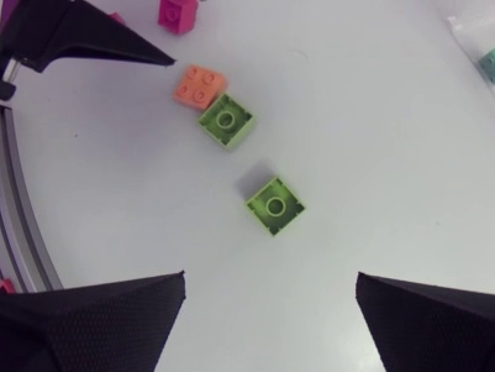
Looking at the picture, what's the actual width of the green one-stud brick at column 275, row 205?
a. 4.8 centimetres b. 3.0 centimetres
b.
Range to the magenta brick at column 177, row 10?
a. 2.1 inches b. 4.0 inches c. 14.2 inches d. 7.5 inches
d.
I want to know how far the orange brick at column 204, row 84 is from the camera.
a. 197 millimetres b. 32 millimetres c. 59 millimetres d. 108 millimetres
a.
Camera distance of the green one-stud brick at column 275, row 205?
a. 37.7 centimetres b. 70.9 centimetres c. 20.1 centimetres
c.
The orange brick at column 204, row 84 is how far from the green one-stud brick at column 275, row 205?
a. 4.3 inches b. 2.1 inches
a.
